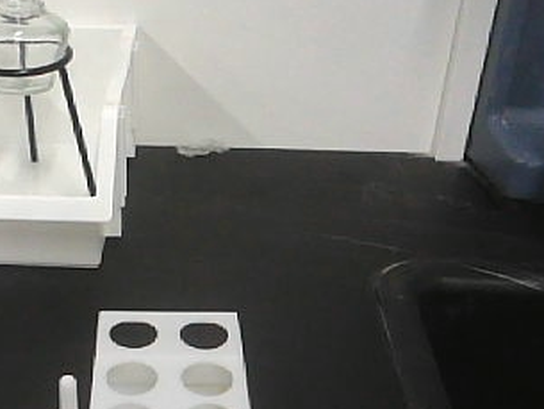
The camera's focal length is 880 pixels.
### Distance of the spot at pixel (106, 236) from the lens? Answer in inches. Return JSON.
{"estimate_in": 26.4}

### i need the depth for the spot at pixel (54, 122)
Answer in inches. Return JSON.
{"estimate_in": 29.7}

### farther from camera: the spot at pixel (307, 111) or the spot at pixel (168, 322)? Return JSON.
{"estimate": "spot at pixel (307, 111)"}

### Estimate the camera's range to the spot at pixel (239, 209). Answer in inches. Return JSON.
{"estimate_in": 28.6}

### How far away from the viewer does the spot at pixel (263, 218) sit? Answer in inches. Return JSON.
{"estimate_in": 28.2}

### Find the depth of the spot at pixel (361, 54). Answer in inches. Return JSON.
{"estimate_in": 31.2}

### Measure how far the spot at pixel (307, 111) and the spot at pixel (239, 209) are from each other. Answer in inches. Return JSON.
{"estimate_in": 5.5}

